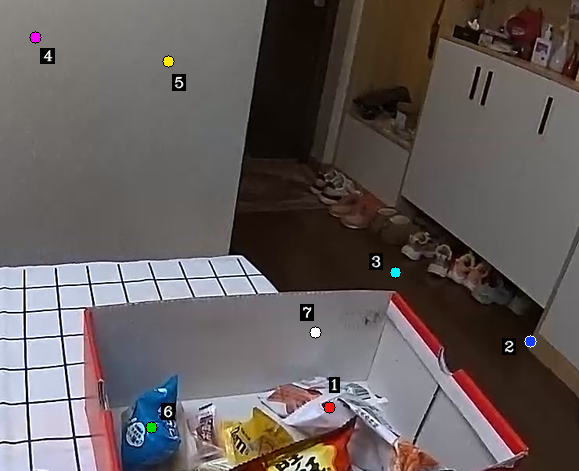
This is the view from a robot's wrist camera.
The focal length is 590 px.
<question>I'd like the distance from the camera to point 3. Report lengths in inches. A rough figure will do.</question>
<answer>99</answer>
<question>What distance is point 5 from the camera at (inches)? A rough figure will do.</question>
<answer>51</answer>
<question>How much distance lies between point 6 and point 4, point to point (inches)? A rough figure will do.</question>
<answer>41</answer>
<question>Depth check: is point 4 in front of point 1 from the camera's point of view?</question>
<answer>No</answer>
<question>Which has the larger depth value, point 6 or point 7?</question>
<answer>point 7</answer>
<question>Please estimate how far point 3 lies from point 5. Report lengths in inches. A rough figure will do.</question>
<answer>60</answer>
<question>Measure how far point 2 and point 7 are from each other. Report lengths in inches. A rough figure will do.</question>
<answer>77</answer>
